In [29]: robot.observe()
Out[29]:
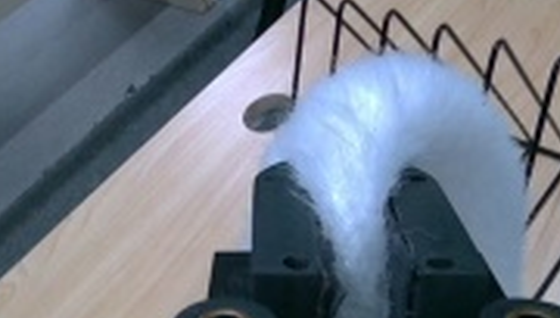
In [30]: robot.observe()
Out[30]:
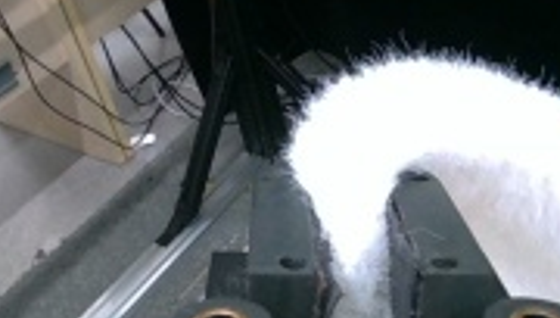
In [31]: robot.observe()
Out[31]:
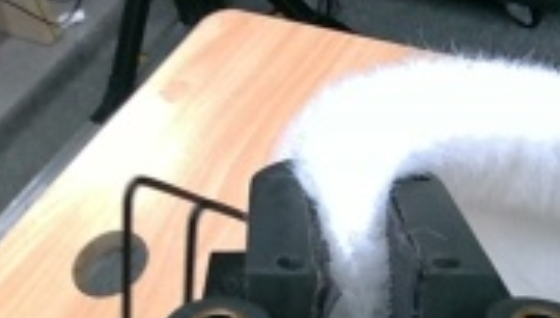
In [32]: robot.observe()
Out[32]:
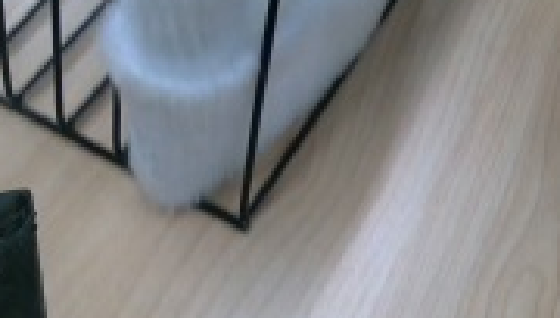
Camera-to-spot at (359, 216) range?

Approx. 0.27 m.

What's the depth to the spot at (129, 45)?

Approx. 0.22 m.

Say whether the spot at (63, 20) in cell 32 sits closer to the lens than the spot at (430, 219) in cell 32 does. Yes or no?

No.

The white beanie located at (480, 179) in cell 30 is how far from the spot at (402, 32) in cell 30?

Approx. 1.37 m.

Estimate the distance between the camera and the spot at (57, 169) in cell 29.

Approx. 1.57 m.

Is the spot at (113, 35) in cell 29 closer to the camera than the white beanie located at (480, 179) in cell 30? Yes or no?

No.

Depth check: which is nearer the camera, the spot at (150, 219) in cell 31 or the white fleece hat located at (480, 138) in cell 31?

The white fleece hat located at (480, 138) in cell 31.

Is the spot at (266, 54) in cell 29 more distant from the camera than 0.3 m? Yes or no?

Yes.

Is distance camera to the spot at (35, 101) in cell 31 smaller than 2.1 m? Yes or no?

Yes.

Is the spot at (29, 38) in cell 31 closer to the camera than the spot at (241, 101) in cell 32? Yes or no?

No.

